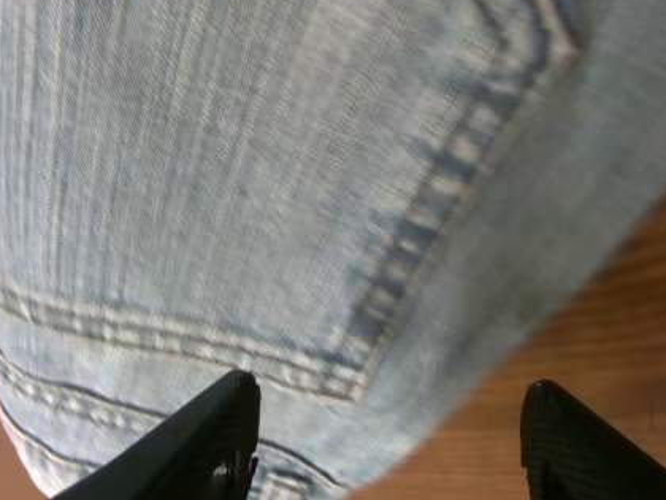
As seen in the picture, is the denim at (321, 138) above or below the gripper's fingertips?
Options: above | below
above
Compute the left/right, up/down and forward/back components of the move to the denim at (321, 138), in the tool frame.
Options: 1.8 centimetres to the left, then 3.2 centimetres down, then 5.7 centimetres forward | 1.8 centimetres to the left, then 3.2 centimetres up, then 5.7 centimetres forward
1.8 centimetres to the left, then 3.2 centimetres up, then 5.7 centimetres forward
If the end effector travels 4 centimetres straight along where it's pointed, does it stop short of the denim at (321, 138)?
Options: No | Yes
Yes
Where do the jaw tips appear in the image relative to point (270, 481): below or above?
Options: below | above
above
